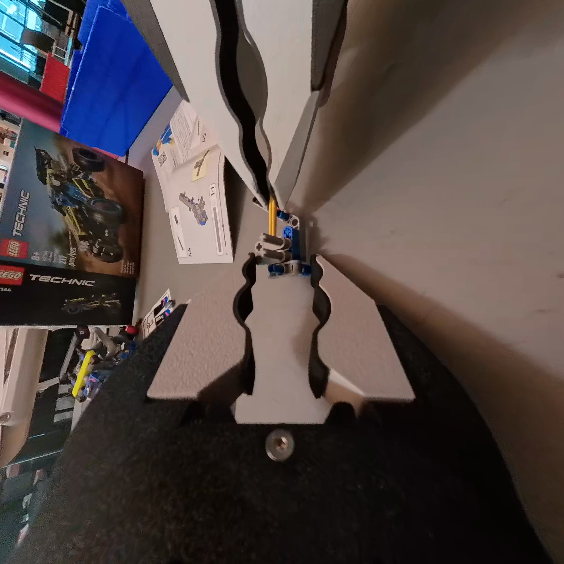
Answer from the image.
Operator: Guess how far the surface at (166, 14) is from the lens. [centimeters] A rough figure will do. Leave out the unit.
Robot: 9
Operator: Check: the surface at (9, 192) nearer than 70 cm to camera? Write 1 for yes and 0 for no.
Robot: 1
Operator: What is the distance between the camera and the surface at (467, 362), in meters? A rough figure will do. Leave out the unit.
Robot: 0.10
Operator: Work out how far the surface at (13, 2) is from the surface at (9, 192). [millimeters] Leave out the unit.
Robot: 7986
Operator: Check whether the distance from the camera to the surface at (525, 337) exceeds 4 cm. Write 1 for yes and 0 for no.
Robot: 1
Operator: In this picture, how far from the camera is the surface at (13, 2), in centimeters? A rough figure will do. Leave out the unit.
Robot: 437
